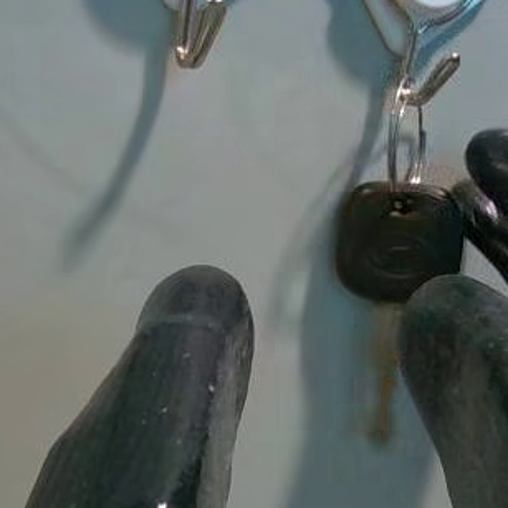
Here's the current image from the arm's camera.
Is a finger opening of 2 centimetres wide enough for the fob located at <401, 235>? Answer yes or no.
no
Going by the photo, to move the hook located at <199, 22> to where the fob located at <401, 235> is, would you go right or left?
right
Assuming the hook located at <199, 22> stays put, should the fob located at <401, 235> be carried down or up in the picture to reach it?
up
